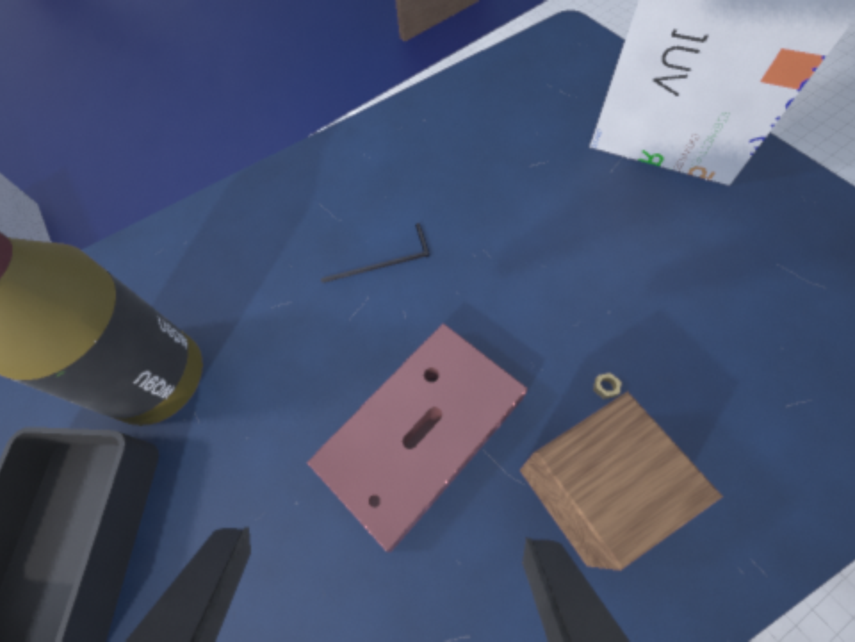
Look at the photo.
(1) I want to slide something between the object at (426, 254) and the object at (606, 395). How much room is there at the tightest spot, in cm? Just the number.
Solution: 10.4
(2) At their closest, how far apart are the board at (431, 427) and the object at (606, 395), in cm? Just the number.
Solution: 3.1
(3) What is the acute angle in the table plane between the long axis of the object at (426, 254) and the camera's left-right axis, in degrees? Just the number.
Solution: 14
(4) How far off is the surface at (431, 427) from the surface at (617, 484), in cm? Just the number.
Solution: 7.9
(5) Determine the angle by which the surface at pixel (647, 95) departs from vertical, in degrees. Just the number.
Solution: 0
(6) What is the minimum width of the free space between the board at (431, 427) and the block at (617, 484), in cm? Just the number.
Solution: 1.8
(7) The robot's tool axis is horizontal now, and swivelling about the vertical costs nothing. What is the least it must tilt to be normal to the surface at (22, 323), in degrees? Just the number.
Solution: 31
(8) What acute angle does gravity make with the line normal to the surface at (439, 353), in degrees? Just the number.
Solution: 0
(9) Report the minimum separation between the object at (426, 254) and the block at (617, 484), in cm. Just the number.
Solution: 11.6
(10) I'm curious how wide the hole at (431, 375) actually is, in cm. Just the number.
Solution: 0.7
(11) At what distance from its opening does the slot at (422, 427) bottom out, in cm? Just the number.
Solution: 1.3
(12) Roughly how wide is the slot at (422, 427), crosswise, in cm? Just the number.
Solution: 0.7
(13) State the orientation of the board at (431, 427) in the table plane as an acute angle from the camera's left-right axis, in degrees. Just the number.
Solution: 48
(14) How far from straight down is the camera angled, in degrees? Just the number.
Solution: 27
